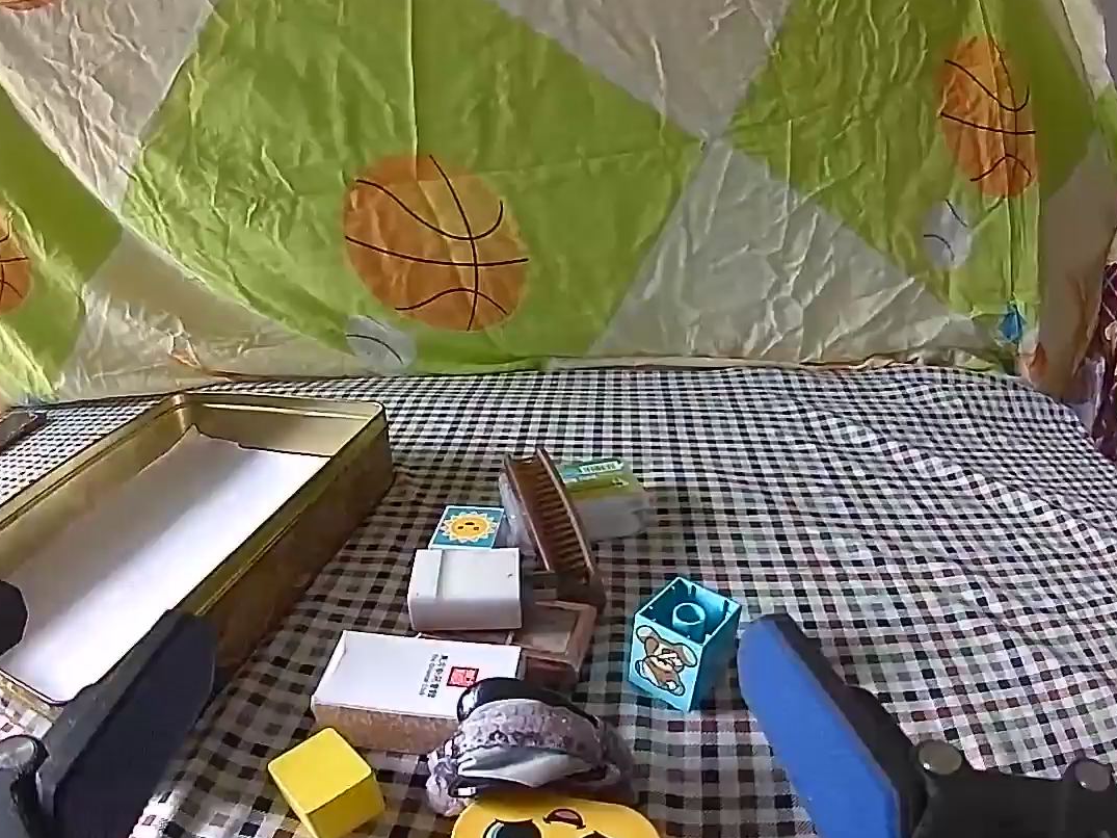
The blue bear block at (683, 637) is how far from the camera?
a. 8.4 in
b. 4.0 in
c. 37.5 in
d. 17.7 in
a

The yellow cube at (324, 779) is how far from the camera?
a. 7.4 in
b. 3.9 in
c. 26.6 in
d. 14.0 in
a

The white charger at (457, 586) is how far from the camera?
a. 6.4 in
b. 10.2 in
b

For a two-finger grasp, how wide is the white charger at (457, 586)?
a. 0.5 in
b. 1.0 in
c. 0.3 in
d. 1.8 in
d

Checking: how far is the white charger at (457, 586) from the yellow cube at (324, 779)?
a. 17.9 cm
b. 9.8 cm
b

